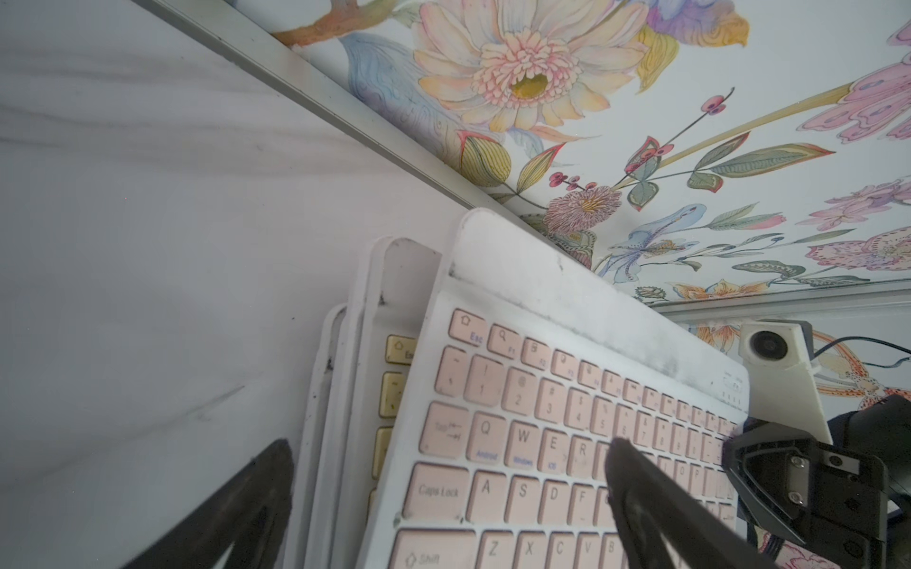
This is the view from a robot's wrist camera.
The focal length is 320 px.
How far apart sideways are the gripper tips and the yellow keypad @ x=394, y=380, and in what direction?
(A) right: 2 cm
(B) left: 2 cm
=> (B) left: 2 cm
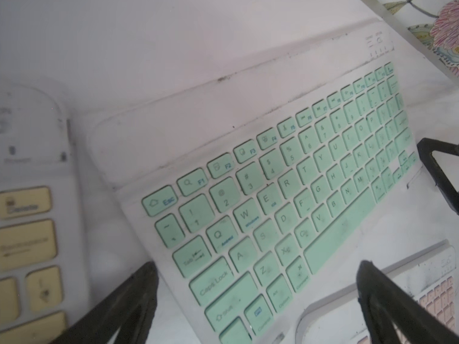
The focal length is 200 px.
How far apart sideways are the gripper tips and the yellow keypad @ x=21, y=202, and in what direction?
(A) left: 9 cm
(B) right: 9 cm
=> (A) left: 9 cm
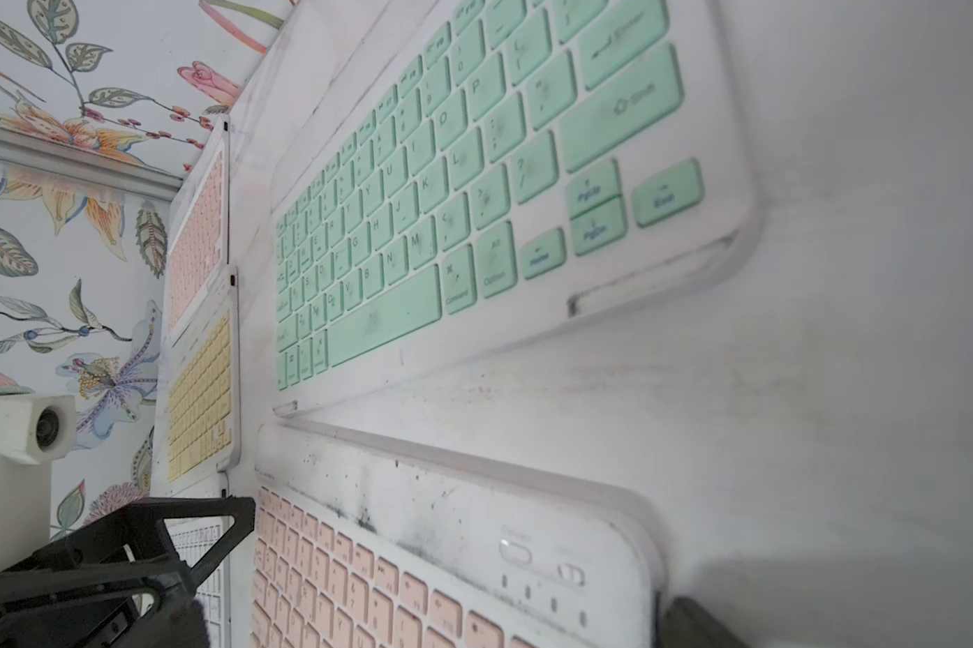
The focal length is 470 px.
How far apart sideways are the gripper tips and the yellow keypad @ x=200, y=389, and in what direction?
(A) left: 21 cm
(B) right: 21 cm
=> (A) left: 21 cm
